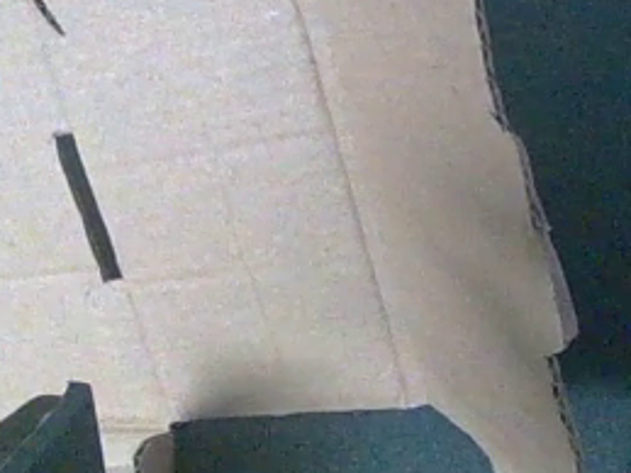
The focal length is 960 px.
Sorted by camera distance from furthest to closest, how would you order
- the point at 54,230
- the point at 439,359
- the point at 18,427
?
1. the point at 54,230
2. the point at 439,359
3. the point at 18,427

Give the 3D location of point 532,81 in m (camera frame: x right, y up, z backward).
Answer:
(0.039, 0.028, -0.169)

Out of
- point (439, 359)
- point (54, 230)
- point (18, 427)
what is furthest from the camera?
point (54, 230)

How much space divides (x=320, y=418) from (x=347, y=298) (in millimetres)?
27

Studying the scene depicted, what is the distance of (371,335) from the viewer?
0.17 m

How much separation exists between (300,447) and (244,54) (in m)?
0.07

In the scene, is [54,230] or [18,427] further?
[54,230]

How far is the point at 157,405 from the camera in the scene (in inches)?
7.47

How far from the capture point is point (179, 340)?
183 mm

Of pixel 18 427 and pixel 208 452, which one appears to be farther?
pixel 208 452

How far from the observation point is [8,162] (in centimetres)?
18.2

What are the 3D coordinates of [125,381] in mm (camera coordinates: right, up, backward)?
(-37, -28, -191)

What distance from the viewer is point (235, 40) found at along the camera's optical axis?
154 mm

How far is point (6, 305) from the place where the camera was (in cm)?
19.6

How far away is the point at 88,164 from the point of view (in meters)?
0.17

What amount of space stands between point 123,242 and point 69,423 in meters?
0.09

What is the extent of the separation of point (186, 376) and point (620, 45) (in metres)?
0.10

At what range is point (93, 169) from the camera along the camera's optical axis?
17.5cm

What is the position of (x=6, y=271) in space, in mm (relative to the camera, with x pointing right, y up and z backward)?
(-62, -7, -194)

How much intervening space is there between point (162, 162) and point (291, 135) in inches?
1.03

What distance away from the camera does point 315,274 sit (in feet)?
0.55

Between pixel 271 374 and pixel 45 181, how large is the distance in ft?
0.18
